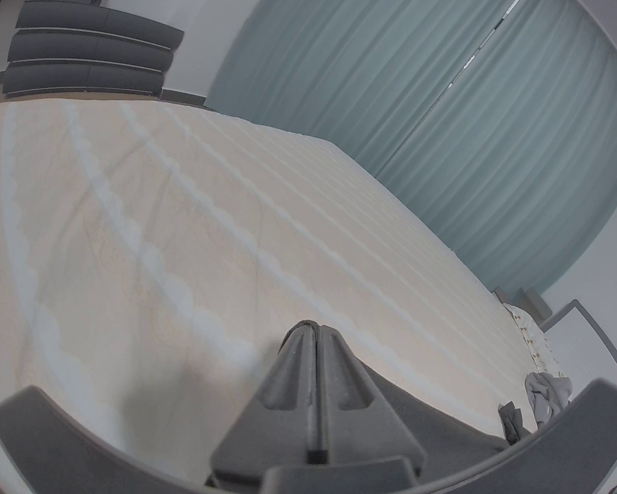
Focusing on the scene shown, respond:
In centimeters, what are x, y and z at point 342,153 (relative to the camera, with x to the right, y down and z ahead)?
(17.0, -46.7, 95.5)

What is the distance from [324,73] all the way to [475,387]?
1.68 m

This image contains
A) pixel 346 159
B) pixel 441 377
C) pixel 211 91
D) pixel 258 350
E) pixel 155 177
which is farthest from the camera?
pixel 211 91

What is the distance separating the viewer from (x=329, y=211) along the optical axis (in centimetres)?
33.1

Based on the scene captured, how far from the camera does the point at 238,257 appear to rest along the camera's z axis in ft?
0.53

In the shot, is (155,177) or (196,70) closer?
(155,177)

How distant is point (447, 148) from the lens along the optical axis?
100.8 centimetres

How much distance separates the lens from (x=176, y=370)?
0.09m

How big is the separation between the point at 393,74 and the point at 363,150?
0.55 metres

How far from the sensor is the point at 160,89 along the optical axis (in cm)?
117.6

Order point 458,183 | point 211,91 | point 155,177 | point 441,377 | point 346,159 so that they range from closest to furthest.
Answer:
point 155,177 < point 441,377 < point 346,159 < point 458,183 < point 211,91

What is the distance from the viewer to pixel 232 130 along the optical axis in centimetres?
34.0

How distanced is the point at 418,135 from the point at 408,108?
186 millimetres

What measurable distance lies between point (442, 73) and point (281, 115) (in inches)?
45.95

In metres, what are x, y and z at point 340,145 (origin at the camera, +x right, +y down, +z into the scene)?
(0.216, -0.687, 1.274)

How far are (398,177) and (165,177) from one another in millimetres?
1313

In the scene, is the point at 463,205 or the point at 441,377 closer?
the point at 441,377

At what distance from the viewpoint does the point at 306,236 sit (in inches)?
9.48

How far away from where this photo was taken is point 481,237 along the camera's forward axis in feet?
3.69

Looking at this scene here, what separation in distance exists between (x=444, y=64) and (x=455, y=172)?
702mm

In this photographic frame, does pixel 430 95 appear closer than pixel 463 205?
Yes

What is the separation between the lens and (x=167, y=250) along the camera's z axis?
0.419 ft

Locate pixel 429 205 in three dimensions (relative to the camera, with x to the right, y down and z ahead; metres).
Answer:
(0.786, -0.256, 1.187)
